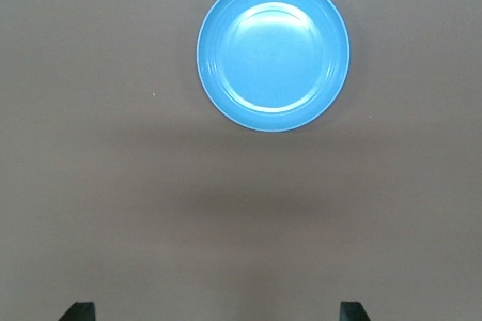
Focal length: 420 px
the blue plate @ (273, 55) L/R of the gripper = Right
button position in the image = Not visible
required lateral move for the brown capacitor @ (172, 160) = No brown capacitor in this image
